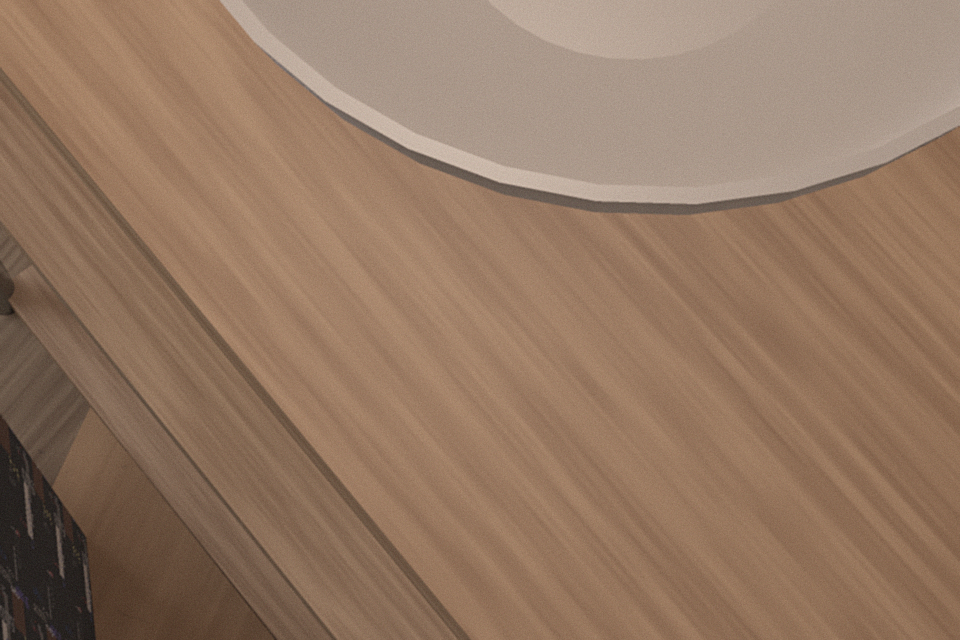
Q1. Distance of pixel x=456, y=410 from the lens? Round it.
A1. Looks like 43cm.

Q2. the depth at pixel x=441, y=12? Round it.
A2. It's about 45cm away.

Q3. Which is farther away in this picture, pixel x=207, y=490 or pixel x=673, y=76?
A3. The farther one is pixel x=207, y=490.

